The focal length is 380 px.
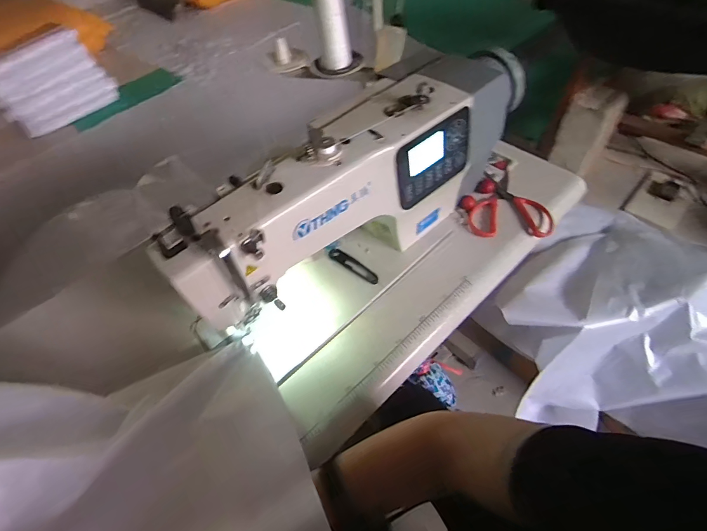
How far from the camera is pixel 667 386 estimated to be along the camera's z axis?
70.8 cm

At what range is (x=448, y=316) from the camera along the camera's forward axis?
1.947ft

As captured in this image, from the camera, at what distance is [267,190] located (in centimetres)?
44.8

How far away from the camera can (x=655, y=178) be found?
5.501ft

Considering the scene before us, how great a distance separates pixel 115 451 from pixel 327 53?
0.846 meters

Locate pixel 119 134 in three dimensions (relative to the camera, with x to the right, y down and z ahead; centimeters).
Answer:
(-148.3, -83.1, 242.9)

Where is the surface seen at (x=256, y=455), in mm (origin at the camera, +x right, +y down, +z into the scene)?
(-110, 215, 435)

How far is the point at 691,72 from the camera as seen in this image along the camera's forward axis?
1407 millimetres

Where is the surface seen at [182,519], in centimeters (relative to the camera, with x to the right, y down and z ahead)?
(-17.5, 26.0, 39.1)

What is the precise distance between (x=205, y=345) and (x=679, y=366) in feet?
2.730

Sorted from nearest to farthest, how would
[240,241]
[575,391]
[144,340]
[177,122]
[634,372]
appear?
[240,241] < [144,340] < [634,372] < [575,391] < [177,122]

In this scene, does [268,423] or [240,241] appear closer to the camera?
[240,241]

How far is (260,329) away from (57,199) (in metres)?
2.386

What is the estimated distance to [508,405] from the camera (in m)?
1.226

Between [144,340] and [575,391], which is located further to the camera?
[575,391]

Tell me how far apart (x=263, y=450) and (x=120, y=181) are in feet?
8.552

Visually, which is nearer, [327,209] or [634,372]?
[327,209]

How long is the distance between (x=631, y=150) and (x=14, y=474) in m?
2.280

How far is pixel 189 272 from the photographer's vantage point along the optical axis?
390 millimetres

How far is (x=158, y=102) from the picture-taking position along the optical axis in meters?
2.473

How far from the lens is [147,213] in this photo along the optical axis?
1.476 meters

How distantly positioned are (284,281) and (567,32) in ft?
4.896

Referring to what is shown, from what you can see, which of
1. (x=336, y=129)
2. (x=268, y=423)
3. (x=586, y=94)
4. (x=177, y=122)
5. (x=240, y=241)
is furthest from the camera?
(x=177, y=122)
